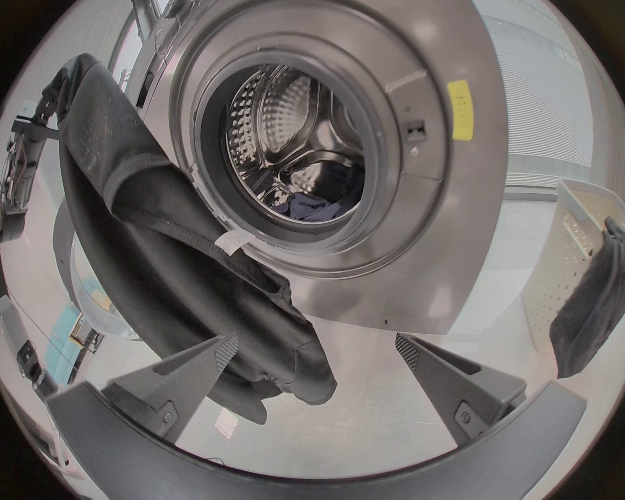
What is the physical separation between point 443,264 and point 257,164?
1.935 feet

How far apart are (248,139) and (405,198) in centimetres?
50.1

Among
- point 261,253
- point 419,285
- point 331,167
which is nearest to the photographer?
point 419,285

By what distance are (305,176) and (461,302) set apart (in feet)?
1.798

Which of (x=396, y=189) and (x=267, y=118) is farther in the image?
(x=267, y=118)

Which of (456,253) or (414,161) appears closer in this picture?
(414,161)

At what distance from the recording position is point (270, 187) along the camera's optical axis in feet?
1.811

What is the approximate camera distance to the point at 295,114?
39.0 centimetres

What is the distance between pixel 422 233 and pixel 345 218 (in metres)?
0.141

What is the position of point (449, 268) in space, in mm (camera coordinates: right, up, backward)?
(201, -29, -208)

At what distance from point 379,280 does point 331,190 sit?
34.7 cm

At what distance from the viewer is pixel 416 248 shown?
0.211 meters

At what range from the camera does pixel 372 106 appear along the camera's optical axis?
0.127 m

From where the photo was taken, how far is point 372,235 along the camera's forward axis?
230 millimetres

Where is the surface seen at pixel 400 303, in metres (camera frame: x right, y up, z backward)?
(0.175, -0.111, -0.310)

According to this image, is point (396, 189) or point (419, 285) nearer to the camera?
point (396, 189)

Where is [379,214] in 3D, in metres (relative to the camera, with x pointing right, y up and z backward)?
(0.084, 0.044, -0.203)

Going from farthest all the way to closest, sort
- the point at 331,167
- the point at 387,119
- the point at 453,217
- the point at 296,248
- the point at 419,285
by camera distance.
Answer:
the point at 331,167, the point at 296,248, the point at 419,285, the point at 453,217, the point at 387,119

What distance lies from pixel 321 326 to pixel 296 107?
2.134 ft

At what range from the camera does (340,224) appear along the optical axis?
0.307m

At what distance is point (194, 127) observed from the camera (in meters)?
0.204

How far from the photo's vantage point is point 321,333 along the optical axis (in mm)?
495

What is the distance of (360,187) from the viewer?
0.448 metres
